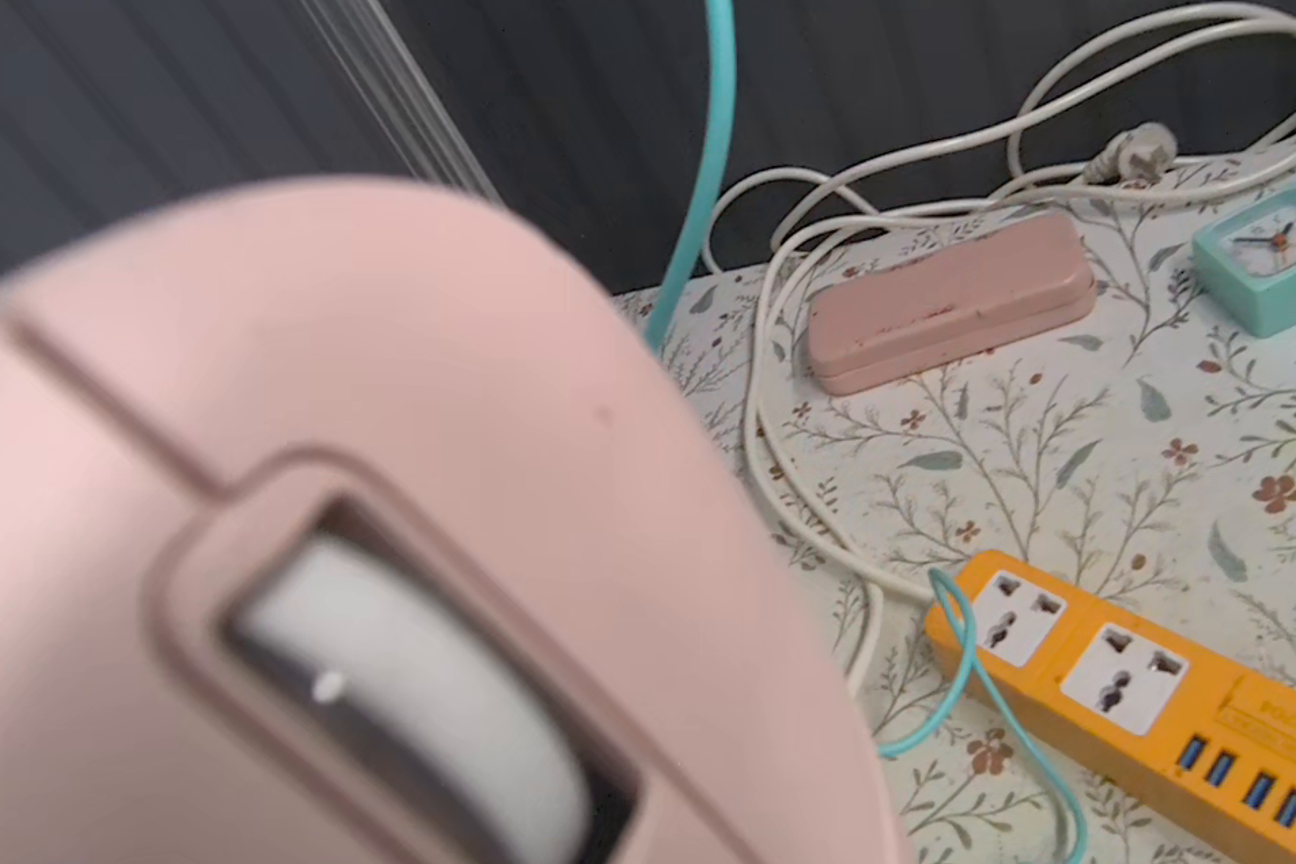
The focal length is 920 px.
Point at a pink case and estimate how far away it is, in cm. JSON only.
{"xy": [1011, 283], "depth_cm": 51.5}
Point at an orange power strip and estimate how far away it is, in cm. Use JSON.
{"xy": [1238, 754], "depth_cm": 29.9}
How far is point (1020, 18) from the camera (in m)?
0.587
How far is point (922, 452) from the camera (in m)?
0.494
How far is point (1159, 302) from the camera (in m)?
0.497
